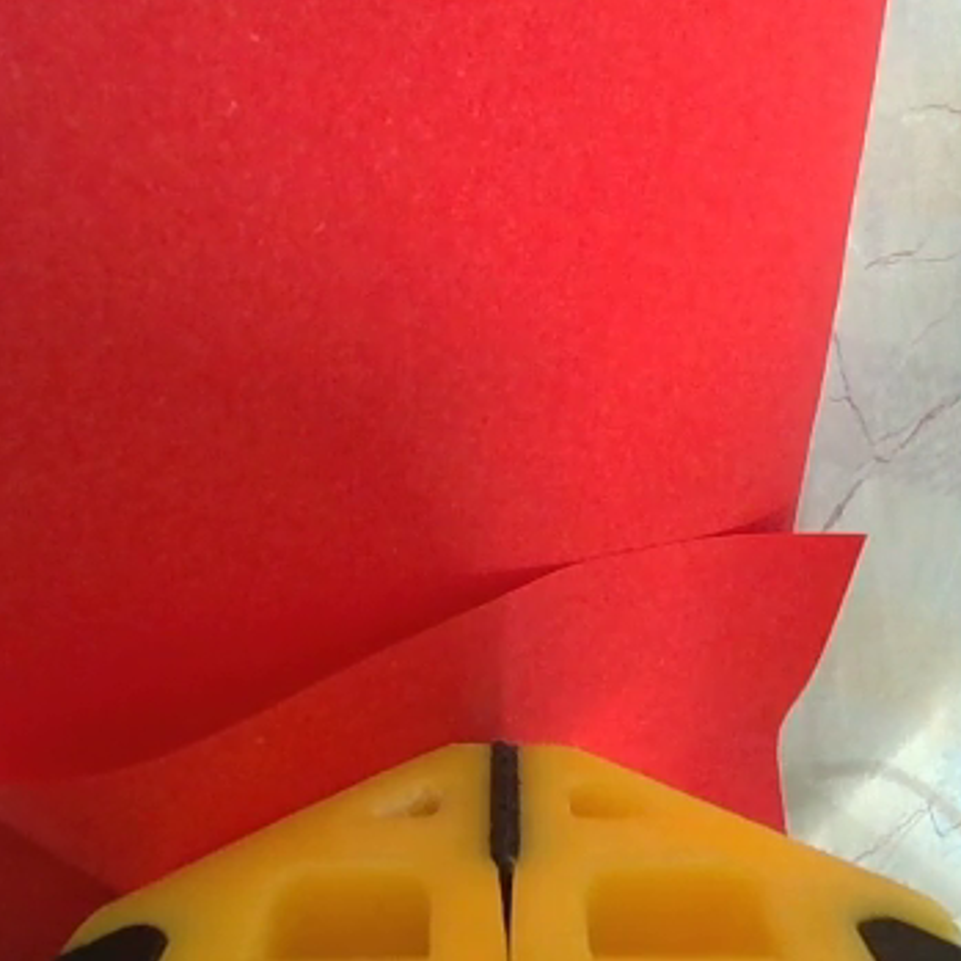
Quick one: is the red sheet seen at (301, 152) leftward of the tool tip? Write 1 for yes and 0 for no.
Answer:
1
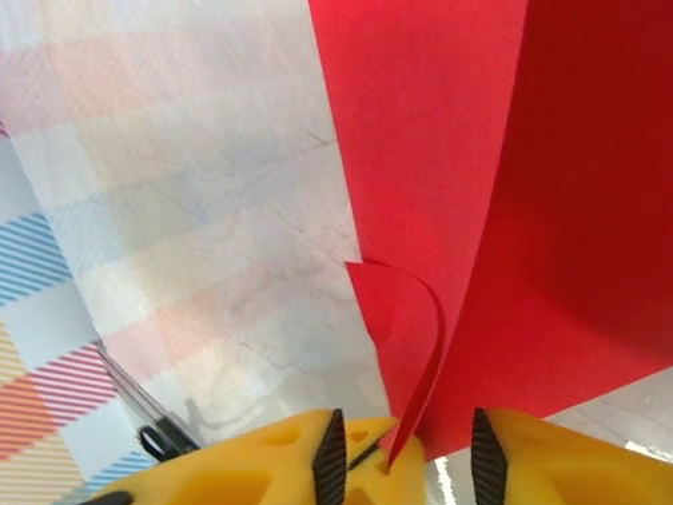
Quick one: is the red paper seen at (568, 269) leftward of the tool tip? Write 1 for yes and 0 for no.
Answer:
0
